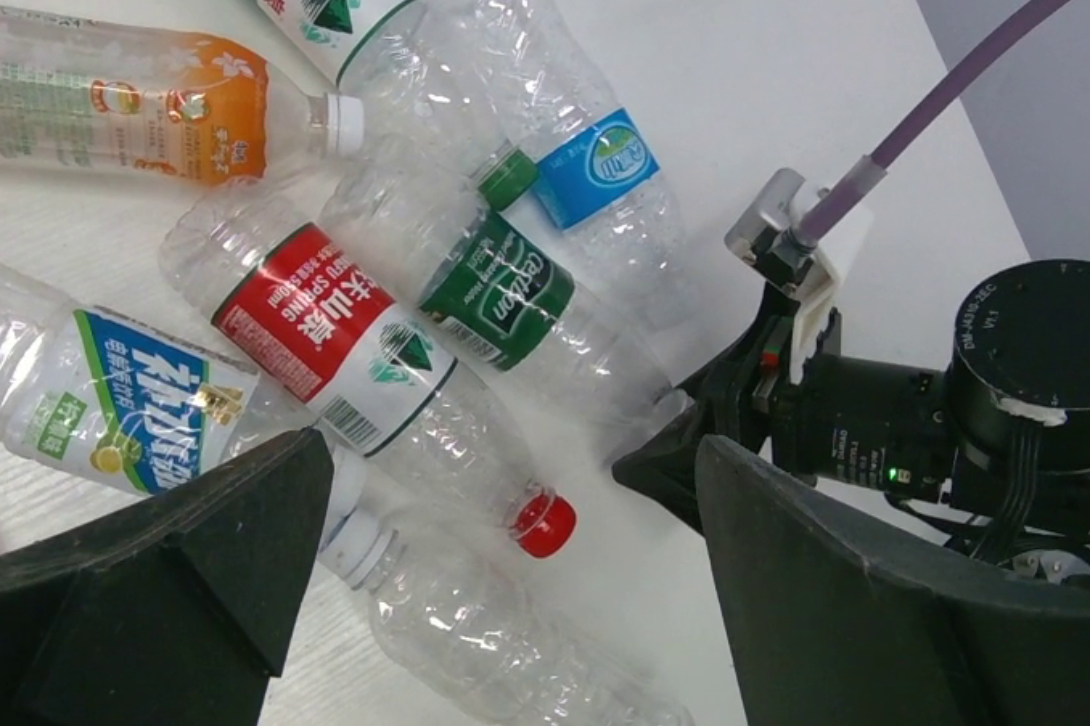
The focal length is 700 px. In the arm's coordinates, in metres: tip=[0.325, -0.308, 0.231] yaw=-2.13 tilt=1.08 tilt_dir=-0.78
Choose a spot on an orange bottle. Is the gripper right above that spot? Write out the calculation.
Orange bottle: at (50, 95)
Spot straight below the gripper: (373, 455)
Error right in the image ≈ -0.131 m
Error up in the image ≈ 0.134 m
Image right, in the arm's axes = (cos(yaw), sin(yaw)) = (cos(-2.13), sin(-2.13)) = (-0.531, -0.848)
Image up, in the arm's axes = (-sin(yaw), cos(yaw)) = (0.848, -0.531)
Move = error right × image right + error up × image up = -0.131 × (-0.531, -0.848) + 0.134 × (0.848, -0.531) = (0.183, 0.040) m
Target = tip + move = (0.325, -0.308) + (0.183, 0.040) = (0.508, -0.268) m
Distance to move = √(0.183² + 0.040²) = 0.187 m
Lined up (within 0.02 m)? 0.187 ≥ 0.02, so no
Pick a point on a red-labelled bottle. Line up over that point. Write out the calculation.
Red-labelled bottle: at (325, 318)
Spot straight below the gripper: (373, 455)
Error right in the image ≈ -0.025 m
Error up in the image ≈ 0.055 m
Image right, in the arm's axes = (cos(yaw), sin(yaw)) = (cos(-2.13), sin(-2.13)) = (-0.531, -0.848)
Image up, in the arm's axes = (-sin(yaw), cos(yaw)) = (0.848, -0.531)
Move = error right × image right + error up × image up = -0.025 × (-0.531, -0.848) + 0.055 × (0.848, -0.531) = (0.060, -0.008) m
Target = tip + move = (0.325, -0.308) + (0.060, -0.008) = (0.385, -0.316) m
Distance to move = √(0.060² + (-0.008)²) = 0.061 m
Lined up to begin with (within 0.02 m)? 0.061 ≥ 0.02, so no
